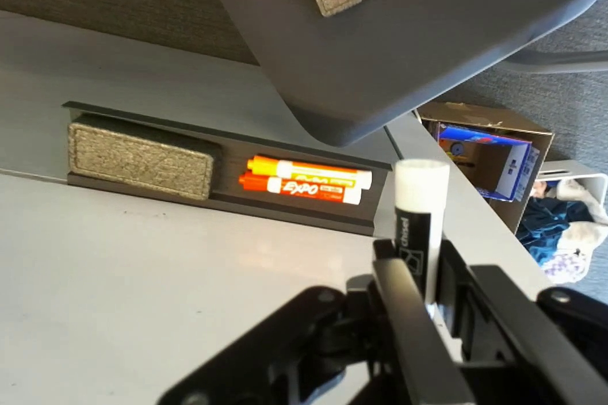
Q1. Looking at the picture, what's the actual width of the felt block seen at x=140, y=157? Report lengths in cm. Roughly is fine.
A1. 6 cm

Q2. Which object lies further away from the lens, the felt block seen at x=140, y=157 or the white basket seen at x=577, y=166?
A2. the white basket

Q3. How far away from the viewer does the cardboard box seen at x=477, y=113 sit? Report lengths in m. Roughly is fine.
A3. 1.22 m

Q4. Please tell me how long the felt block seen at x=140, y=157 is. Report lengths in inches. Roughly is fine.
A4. 5 in

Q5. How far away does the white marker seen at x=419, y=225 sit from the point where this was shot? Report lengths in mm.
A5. 145 mm

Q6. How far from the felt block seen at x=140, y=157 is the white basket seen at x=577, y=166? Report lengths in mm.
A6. 1396 mm

